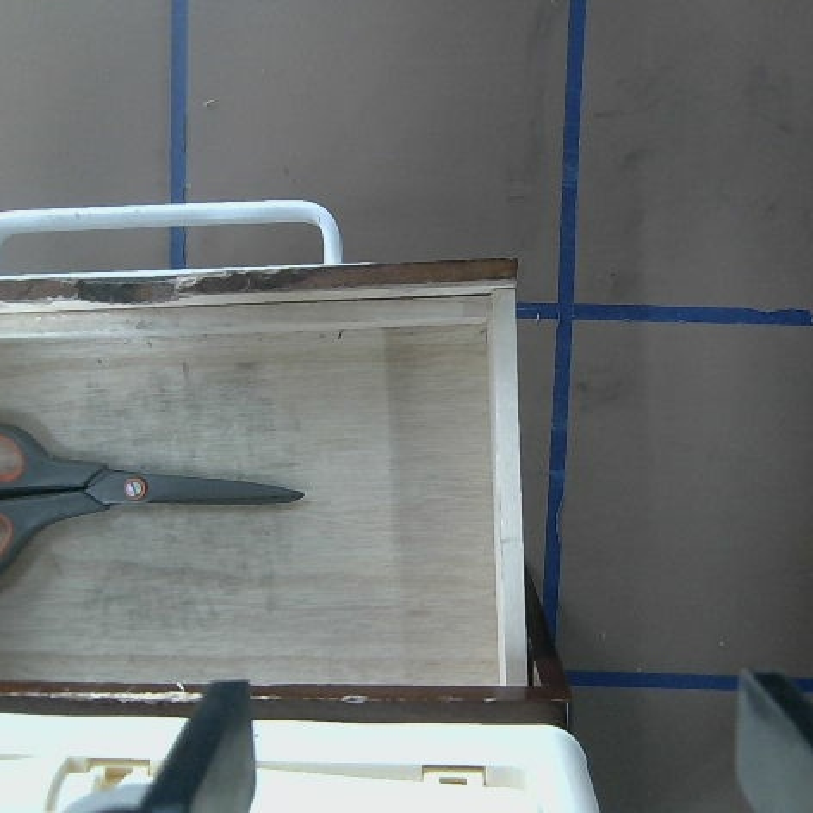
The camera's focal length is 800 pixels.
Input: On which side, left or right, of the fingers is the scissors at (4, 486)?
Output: left
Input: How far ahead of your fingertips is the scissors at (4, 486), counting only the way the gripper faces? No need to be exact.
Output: 22 cm
